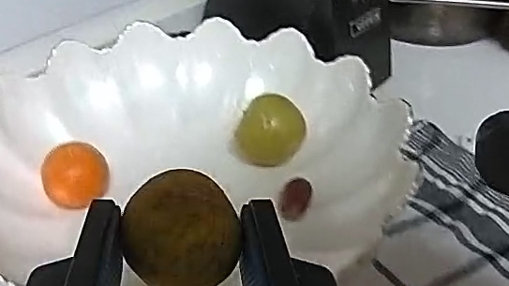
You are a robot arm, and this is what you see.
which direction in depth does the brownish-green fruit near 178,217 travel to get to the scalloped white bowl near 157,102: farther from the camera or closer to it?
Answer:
farther
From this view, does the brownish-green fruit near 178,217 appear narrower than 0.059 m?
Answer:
yes
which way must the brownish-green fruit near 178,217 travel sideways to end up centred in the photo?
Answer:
right
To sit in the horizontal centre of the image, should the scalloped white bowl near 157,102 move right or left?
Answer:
right
